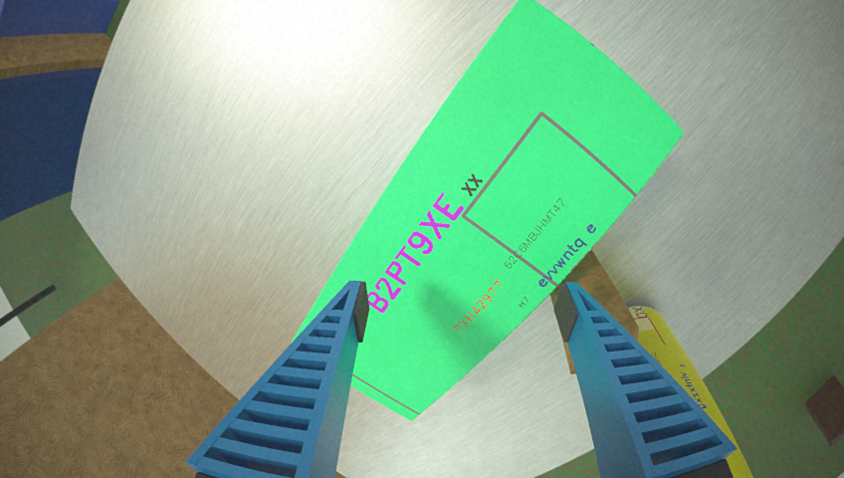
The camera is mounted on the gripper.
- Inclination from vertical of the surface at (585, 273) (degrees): 0°
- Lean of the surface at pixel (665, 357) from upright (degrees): 0°
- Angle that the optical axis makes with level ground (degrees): 66°
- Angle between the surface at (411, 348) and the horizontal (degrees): 0°
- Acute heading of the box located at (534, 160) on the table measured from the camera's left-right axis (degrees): 56°
